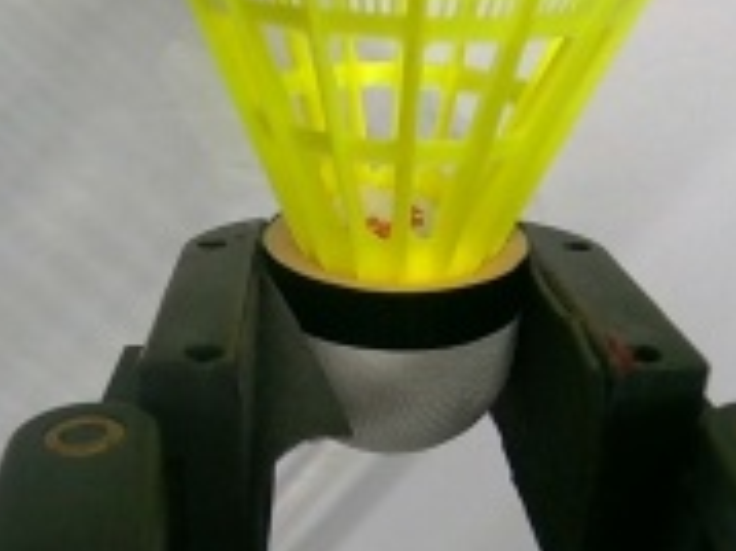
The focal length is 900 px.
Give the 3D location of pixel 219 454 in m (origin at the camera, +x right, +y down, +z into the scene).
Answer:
(-0.014, 0.016, 0.080)

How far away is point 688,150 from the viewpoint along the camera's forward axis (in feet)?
0.799

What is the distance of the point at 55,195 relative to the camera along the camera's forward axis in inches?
8.41

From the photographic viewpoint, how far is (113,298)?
219 mm

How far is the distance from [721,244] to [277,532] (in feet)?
0.472

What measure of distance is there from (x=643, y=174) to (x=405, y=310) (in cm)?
16.6

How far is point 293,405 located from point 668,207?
0.174 m

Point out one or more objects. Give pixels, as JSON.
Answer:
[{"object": "yellow shuttlecock", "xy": [417, 47]}]

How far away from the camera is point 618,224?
242 mm

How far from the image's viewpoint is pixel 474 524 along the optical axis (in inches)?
9.62

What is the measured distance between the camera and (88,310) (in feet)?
0.715

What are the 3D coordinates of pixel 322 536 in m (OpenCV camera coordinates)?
(-0.012, 0.071, 0.237)

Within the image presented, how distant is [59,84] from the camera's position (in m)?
0.211

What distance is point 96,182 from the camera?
215 mm
